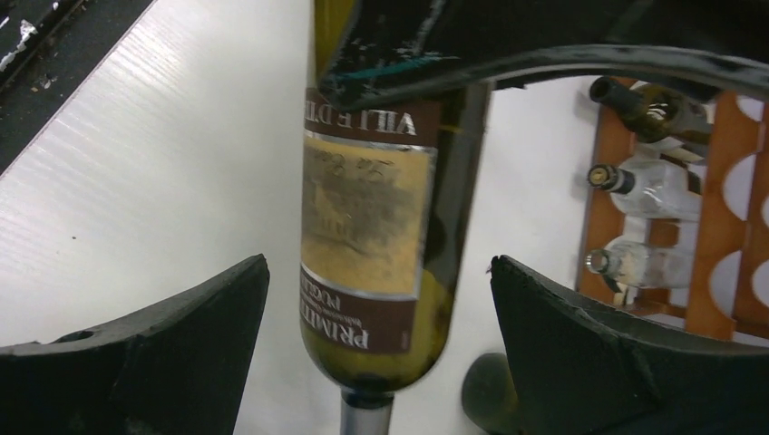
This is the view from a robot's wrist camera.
left or right from the gripper to the wine rack at pixel (730,235): Right
lateral correction for the wine bottle at pixel (394,154): 5 millimetres right
depth reading for the wine bottle at pixel (394,154): 132 millimetres
fingertip approach offset of the wine rack at pixel (730,235): 146 millimetres
